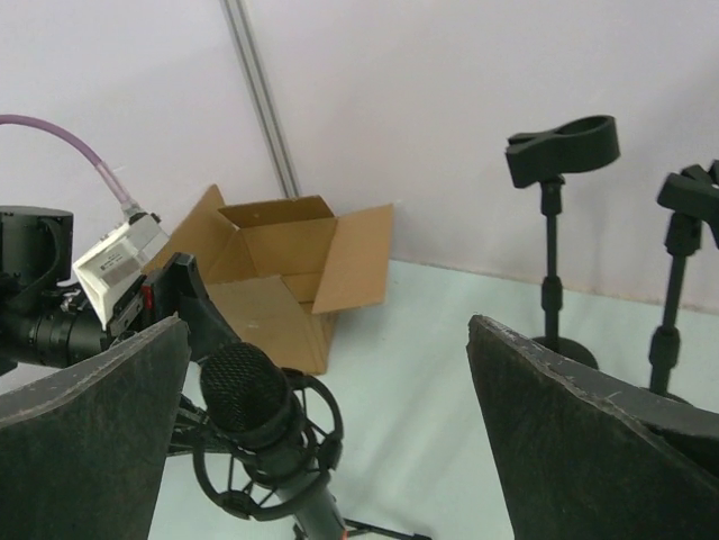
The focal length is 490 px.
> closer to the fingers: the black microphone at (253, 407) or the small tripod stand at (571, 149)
I'd say the black microphone.
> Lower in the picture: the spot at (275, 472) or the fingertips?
The spot at (275, 472) is lower in the picture.
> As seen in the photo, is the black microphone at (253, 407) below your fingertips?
Yes.
